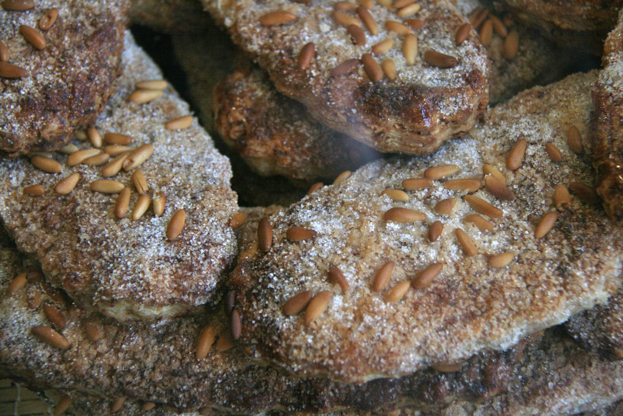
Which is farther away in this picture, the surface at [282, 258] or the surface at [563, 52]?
the surface at [563, 52]
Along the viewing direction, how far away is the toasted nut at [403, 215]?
around 17.5 cm
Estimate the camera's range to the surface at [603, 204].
around 16.9 cm
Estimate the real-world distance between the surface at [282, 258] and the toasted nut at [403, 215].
around 4.1 cm
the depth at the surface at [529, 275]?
around 16.6 cm
